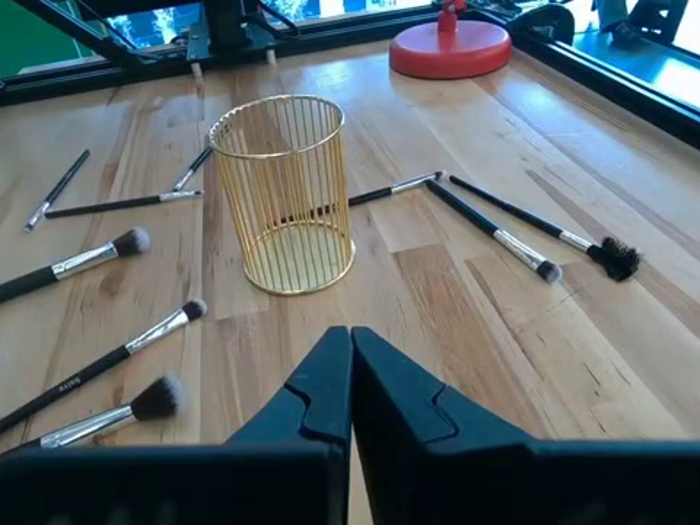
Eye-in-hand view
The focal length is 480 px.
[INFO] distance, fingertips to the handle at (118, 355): 217 millimeters
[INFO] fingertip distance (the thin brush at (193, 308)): 215 millimeters
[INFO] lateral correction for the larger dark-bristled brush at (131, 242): left
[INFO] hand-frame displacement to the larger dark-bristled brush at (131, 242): left by 147 millimeters; down by 56 millimeters; forward by 251 millimeters
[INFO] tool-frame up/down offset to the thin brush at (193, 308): down by 78 millimeters
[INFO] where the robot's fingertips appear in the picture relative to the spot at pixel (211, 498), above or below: above
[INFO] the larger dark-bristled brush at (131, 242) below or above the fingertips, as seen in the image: above
